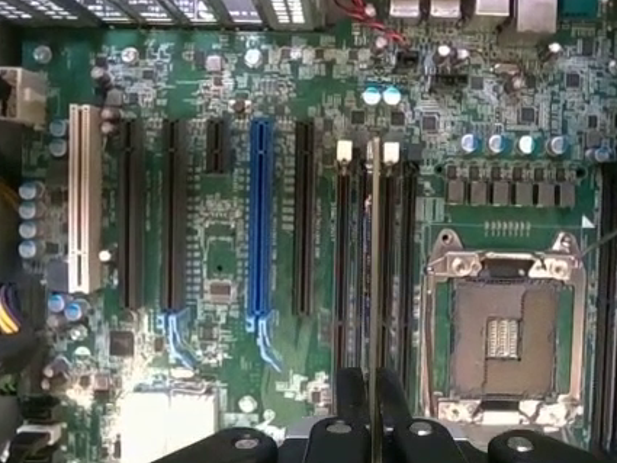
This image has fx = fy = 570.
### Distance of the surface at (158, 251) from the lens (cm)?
The surface at (158, 251) sits 27.6 centimetres from the camera.

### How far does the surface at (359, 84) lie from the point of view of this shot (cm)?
The distance from the camera to the surface at (359, 84) is 26.6 centimetres.

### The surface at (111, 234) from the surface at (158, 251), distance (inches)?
In the real scene, the surface at (111, 234) and the surface at (158, 251) are separated by 1.0 inches, point to point.

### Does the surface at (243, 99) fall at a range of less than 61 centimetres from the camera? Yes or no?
yes

